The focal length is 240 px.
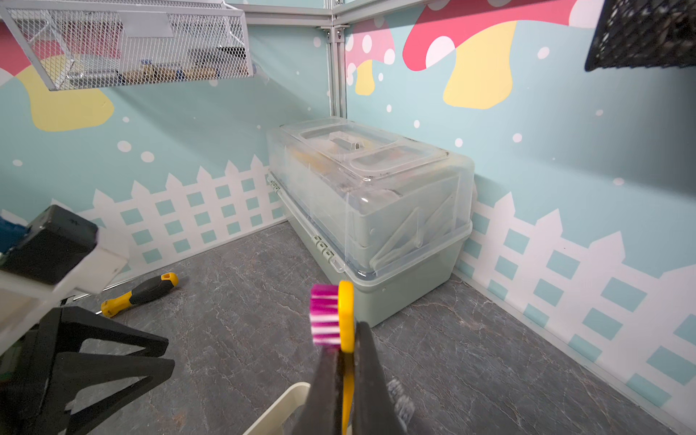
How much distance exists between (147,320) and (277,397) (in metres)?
0.306

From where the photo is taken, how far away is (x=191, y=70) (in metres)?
0.368

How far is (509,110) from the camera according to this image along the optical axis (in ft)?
1.108

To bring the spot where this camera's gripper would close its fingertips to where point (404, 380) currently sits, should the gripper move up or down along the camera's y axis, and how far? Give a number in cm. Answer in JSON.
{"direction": "down", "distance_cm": 16.6}

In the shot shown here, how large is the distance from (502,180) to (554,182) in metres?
0.063

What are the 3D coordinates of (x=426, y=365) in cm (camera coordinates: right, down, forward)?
(12.0, 20.5, 34.3)

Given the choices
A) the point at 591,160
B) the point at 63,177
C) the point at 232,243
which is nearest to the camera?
the point at 591,160

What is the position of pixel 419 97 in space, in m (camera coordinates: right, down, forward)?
(0.141, -0.190, 0.441)

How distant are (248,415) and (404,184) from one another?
1.147 feet

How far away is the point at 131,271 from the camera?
0.538 meters

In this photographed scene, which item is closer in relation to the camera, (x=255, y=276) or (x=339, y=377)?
(x=339, y=377)

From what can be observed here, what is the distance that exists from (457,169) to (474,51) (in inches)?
6.19

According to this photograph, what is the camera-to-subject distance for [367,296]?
330 mm

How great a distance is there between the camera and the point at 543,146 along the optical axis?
0.320m

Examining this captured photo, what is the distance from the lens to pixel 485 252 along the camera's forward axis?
440 mm

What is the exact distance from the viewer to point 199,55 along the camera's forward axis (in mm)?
361

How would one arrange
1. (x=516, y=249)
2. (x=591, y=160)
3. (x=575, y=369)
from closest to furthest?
(x=591, y=160), (x=575, y=369), (x=516, y=249)

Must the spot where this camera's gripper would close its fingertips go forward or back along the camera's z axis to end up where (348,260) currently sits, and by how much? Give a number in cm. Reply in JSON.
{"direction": "forward", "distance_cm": 23.4}

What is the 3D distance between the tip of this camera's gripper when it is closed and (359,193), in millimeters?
232

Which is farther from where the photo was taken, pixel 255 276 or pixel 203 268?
pixel 203 268

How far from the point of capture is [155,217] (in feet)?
1.726

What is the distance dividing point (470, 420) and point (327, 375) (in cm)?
33.1

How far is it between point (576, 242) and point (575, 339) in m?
0.151

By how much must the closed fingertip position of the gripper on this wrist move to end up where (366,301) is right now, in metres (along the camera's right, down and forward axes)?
(0.033, 0.066, 0.241)

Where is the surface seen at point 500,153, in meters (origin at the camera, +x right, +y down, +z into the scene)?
(0.238, -0.080, 0.365)

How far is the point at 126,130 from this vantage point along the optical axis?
450mm

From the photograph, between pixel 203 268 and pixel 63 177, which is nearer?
pixel 63 177
